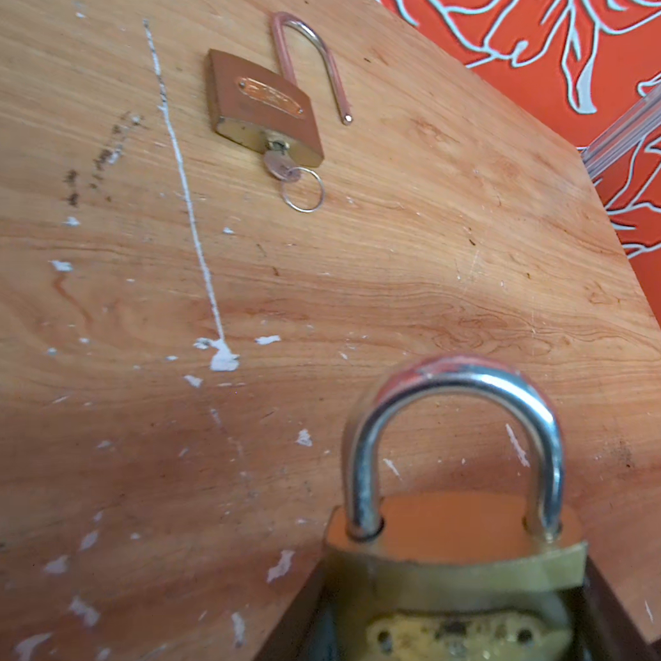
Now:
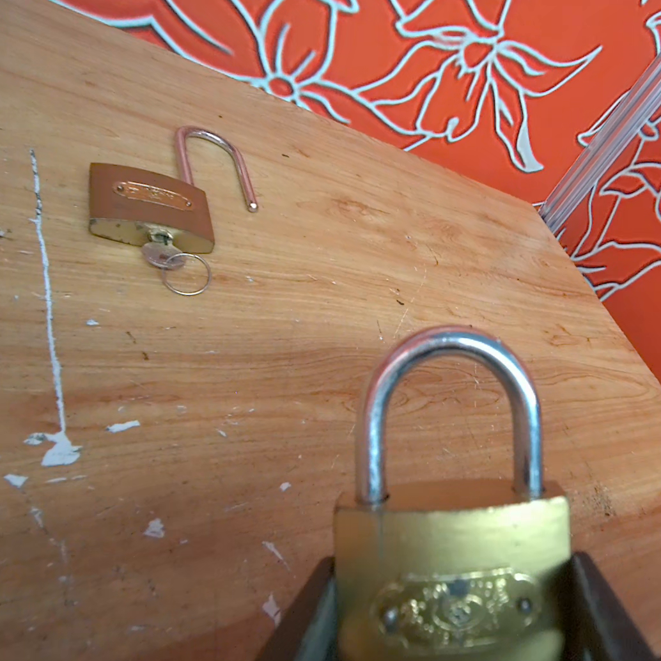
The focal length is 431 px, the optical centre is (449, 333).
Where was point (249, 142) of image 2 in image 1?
[334, 39]
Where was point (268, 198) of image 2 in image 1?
[356, 110]
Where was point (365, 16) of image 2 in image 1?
out of view
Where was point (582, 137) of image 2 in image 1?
[642, 86]
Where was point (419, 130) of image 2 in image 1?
[485, 47]
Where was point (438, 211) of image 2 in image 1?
[499, 145]
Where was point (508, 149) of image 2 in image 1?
[568, 85]
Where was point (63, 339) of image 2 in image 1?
[207, 245]
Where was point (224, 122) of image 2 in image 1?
[310, 10]
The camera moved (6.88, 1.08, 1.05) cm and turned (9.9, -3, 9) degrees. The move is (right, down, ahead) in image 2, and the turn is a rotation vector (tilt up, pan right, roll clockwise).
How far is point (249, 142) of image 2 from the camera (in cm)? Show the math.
In image 1: (334, 39)
Lens distortion: small, but non-square pixels can throw off triangulation
Depth ≈ 35.9 cm
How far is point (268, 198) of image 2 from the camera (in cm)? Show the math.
In image 1: (356, 110)
Lens distortion: small, but non-square pixels can throw off triangulation
Depth ≈ 32.7 cm
